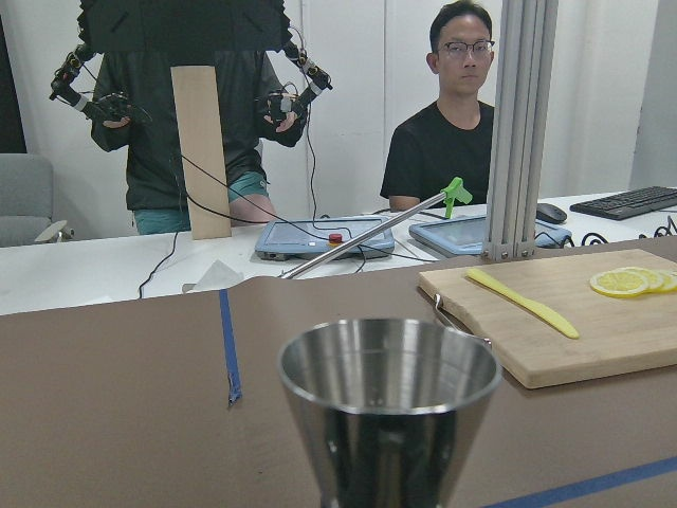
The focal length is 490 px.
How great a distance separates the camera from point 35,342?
1.639 feet

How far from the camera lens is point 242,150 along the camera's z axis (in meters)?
1.550

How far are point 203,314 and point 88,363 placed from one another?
12.9cm

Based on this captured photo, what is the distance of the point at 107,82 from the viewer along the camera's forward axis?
1454mm

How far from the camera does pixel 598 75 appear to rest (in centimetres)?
241.7

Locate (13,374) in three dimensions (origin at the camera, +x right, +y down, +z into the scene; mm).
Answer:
(-294, 106, 442)

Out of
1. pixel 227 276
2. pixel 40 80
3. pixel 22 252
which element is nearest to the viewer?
pixel 227 276

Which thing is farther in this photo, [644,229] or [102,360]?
[644,229]

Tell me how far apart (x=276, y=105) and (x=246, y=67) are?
231 mm

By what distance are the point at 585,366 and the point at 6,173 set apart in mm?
2186

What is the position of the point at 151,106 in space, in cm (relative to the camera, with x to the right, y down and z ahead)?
(-54.3, -43.6, 142.6)

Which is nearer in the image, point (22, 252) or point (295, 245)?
point (295, 245)

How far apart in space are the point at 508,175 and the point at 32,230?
1.927 m

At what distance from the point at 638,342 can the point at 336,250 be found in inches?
23.12

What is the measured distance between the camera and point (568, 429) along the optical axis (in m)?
0.354

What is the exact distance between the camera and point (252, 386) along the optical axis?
414 mm

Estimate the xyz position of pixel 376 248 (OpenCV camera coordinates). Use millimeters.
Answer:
(76, -18, 1011)

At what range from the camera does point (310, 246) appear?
102.6cm

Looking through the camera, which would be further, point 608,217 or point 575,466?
point 608,217

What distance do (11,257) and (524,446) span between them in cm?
116.3

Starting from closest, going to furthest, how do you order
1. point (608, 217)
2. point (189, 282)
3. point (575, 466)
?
point (575, 466) → point (189, 282) → point (608, 217)

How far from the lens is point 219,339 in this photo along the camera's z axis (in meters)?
0.497

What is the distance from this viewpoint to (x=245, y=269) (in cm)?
99.4
